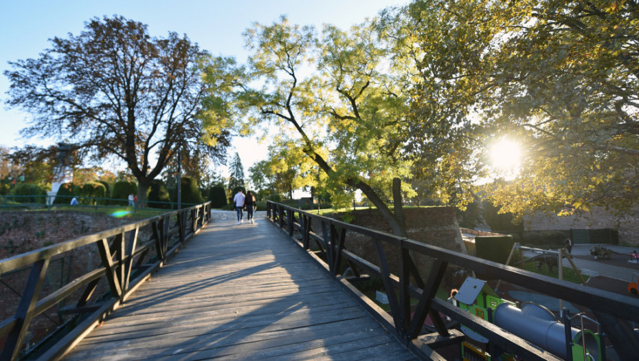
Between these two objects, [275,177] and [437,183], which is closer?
[437,183]

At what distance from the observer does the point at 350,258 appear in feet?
14.4

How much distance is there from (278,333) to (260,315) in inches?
22.2

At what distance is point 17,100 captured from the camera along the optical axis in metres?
16.8

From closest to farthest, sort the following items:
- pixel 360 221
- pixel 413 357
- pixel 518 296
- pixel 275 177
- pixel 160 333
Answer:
pixel 413 357, pixel 160 333, pixel 518 296, pixel 360 221, pixel 275 177

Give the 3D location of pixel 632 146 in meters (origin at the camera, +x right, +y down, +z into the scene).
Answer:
(8.20, -0.88, 8.02)

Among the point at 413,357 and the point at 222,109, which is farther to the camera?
the point at 222,109

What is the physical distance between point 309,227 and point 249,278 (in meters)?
2.03

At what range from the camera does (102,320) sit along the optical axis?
3430 millimetres

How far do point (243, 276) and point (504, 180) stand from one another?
807 cm

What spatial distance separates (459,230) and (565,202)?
28.9 ft

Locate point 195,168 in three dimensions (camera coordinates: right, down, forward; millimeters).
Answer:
(-8519, -802, 21031)

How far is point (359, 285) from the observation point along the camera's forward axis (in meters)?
14.2

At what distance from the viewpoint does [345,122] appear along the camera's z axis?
1548 cm

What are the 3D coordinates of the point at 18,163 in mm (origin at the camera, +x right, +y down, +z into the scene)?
(-16668, -912, 16938)

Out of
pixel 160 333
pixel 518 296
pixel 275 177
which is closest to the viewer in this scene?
pixel 160 333

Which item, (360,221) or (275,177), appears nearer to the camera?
(360,221)

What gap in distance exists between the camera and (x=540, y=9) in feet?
20.5

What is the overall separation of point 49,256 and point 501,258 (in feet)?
63.8

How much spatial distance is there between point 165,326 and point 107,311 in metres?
0.83

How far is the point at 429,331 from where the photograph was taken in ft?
11.0

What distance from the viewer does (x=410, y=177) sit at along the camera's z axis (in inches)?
499

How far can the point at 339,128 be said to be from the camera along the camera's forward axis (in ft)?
51.9
